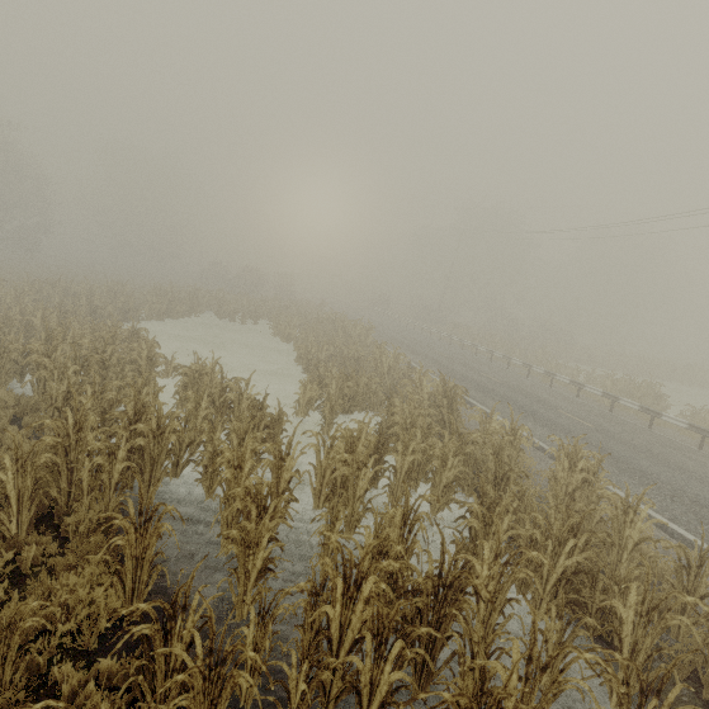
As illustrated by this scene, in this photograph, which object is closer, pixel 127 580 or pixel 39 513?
pixel 127 580

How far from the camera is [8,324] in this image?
504 inches

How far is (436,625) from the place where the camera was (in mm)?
4548

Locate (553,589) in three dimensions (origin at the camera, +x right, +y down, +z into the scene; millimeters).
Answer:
(2862, 3357, 5851)

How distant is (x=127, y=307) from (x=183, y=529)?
19223 millimetres

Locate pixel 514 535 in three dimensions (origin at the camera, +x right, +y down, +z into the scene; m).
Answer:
(3.02, 3.41, 7.68)

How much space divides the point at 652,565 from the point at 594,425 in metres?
9.15

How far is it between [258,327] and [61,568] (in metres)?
26.1

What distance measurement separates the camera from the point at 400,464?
8497 millimetres

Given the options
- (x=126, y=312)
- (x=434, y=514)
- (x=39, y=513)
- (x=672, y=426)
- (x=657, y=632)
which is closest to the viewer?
(x=657, y=632)

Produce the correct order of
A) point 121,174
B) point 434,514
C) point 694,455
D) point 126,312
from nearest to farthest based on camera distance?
point 434,514 < point 694,455 < point 126,312 < point 121,174

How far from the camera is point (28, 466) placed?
18.0ft

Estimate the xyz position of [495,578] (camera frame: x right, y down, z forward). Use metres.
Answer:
(1.66, 2.64, 4.82)

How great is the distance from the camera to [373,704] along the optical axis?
3.71 meters

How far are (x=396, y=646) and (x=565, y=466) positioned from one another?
5888 mm

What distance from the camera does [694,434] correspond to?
54.5 ft

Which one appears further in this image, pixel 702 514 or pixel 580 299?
pixel 580 299

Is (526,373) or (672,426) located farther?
(526,373)

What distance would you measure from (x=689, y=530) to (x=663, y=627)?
5.43m
